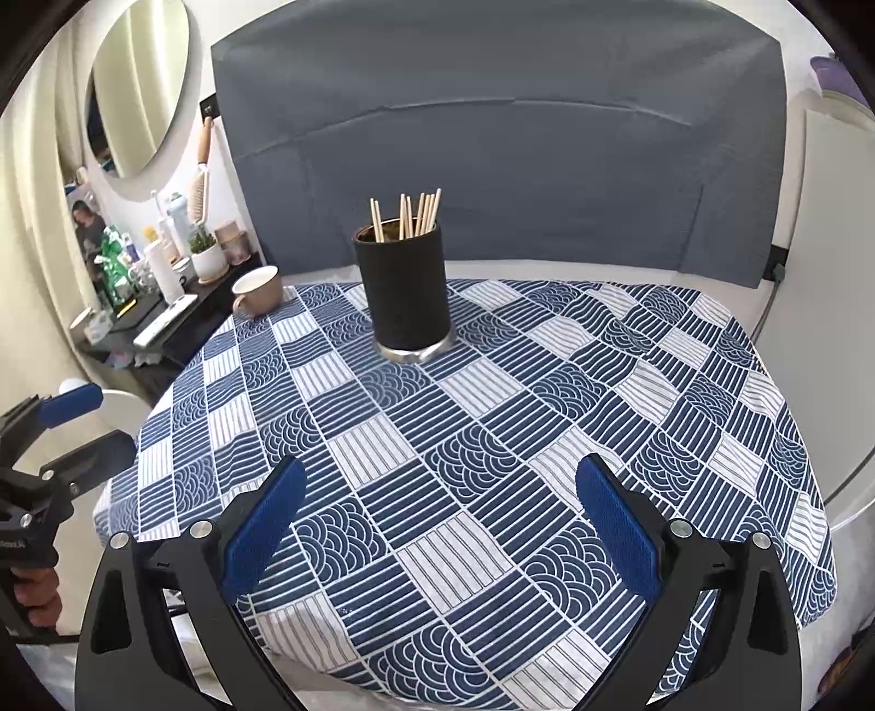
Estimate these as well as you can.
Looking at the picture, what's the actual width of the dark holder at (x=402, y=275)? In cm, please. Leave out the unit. 9.8
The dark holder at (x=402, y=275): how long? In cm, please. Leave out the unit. 19.3
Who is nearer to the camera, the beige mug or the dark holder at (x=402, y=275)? dark holder
